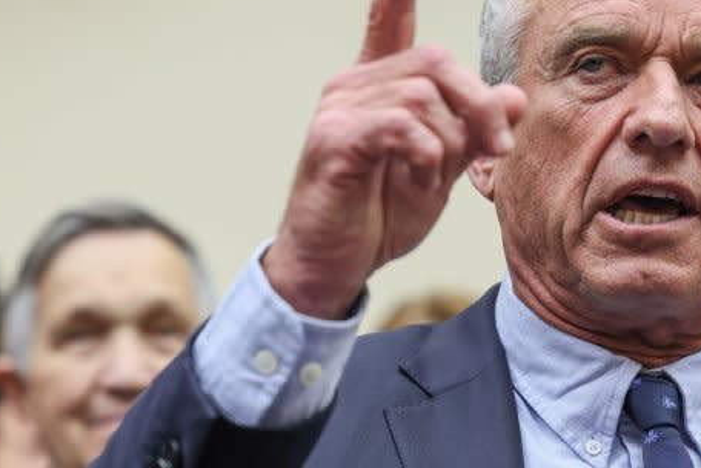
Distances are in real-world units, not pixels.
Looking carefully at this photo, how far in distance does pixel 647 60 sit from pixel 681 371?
40 centimetres

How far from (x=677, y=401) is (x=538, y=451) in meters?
0.19

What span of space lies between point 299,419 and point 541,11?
3.28 ft

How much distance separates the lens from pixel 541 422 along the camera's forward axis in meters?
2.52

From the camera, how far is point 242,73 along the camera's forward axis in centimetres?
596

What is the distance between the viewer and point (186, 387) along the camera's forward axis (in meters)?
1.87

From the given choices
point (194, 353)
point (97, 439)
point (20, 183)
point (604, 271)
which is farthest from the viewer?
point (20, 183)

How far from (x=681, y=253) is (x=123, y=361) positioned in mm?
1637

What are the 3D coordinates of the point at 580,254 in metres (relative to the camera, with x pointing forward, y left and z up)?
(2.53, -0.29, -0.03)

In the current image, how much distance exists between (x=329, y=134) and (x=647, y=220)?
808 mm

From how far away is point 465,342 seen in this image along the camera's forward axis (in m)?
2.58

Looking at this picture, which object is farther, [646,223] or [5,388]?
[5,388]

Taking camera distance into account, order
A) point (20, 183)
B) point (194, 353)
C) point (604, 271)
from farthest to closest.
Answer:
point (20, 183) → point (604, 271) → point (194, 353)

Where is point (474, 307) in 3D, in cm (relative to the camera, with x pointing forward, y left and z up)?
(268, -16, -10)

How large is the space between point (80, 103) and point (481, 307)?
131 inches

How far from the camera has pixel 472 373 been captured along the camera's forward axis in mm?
2510

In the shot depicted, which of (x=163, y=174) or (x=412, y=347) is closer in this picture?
(x=412, y=347)

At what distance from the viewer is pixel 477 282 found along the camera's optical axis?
5.76 m

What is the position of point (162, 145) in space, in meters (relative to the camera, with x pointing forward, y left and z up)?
(5.85, 0.54, 0.25)

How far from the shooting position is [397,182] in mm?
1892

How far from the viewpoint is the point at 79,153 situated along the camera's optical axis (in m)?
5.80

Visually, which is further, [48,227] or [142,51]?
[142,51]

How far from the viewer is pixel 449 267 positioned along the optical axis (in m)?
5.80
